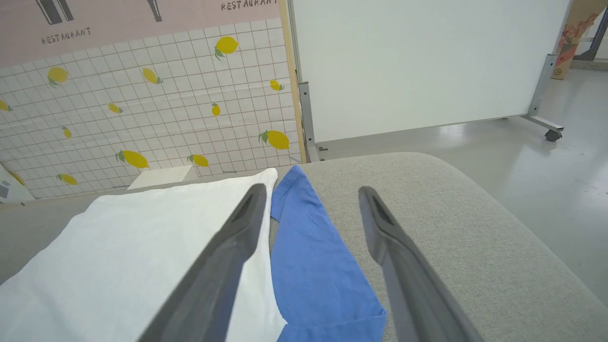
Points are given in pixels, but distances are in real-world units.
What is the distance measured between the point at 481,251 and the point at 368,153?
2.939ft

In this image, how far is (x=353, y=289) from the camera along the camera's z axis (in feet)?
0.760

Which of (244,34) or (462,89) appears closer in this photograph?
(244,34)

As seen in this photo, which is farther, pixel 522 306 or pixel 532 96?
pixel 532 96

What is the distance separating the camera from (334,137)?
111.7 centimetres

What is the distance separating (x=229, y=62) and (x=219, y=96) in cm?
12.0

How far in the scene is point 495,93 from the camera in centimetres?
104.6

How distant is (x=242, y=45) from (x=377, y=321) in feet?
2.607

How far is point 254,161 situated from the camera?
38.13 inches

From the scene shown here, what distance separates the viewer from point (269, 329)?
0.693ft

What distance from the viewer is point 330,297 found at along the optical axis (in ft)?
0.754

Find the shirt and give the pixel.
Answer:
[118,256]

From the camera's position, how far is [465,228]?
30.0 centimetres

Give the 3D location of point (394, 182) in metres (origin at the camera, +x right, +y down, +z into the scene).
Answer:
(0.149, 0.020, 0.385)

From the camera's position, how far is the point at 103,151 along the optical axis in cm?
90.2

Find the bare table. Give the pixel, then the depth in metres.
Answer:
[474,237], 0.288 metres

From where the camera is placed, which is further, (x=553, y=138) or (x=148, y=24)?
(x=553, y=138)

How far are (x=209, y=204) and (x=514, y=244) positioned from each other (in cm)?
41.9

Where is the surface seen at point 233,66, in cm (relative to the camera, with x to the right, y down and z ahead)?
(-23.1, -34.1, 76.9)
